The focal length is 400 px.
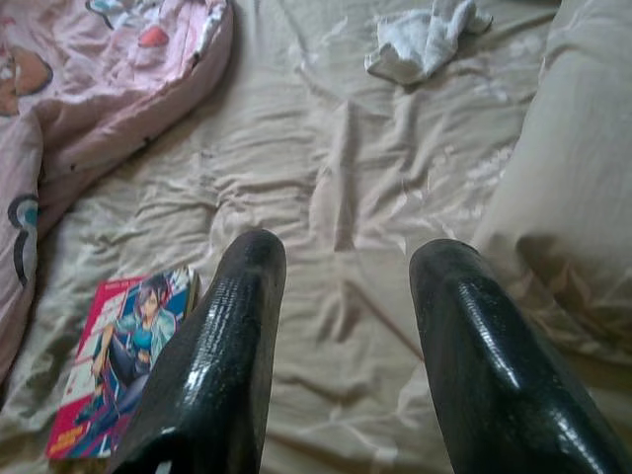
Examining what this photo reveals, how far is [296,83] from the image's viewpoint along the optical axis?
25.99 inches

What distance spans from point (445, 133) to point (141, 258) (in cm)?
45.3

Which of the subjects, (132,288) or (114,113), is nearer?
(132,288)

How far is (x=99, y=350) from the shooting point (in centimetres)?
48.6

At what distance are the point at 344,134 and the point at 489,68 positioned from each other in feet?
0.775

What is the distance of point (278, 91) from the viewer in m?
0.662

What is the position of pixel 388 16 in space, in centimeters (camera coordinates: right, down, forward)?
(12.4, -38.1, 67.7)

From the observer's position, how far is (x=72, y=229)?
0.608 m

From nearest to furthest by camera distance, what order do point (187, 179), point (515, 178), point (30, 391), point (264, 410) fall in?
point (264, 410)
point (515, 178)
point (30, 391)
point (187, 179)

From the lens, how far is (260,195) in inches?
22.19

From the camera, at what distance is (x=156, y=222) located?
0.586 m

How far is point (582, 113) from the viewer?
1.233 ft

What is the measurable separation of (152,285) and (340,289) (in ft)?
0.813

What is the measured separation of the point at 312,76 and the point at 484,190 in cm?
34.6

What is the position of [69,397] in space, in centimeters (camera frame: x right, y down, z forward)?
(-28.7, 18.6, 46.2)

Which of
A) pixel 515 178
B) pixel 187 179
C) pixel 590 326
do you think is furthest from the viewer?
pixel 187 179

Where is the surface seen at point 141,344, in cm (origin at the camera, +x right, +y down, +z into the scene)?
(-20.7, 12.6, 47.2)

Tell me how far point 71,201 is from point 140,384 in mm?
354

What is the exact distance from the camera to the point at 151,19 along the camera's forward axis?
2.754 ft

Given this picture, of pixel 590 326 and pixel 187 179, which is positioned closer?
pixel 590 326

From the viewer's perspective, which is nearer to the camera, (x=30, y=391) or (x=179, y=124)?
(x=30, y=391)

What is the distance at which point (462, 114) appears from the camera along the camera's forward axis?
0.546 meters

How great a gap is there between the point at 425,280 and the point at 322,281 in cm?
37.9
